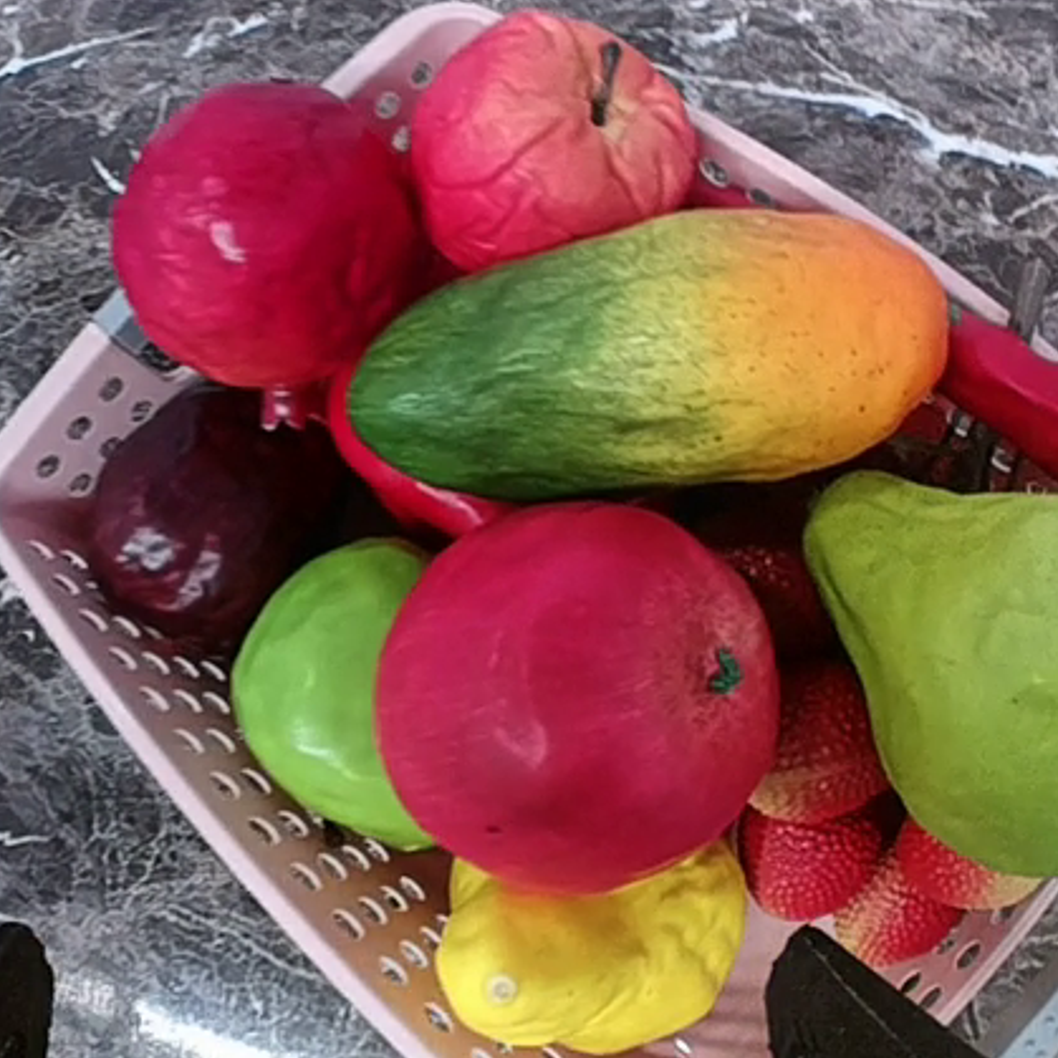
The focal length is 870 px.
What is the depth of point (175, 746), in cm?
19.9
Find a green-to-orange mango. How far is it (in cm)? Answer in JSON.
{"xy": [688, 347], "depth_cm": 13.2}
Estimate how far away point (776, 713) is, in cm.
15.1
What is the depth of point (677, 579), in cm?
14.2
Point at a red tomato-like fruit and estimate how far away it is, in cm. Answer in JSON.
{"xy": [551, 137], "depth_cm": 15.8}
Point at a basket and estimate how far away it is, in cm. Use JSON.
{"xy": [362, 907], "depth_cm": 19.4}
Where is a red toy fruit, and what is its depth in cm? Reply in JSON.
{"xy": [579, 688], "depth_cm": 13.4}
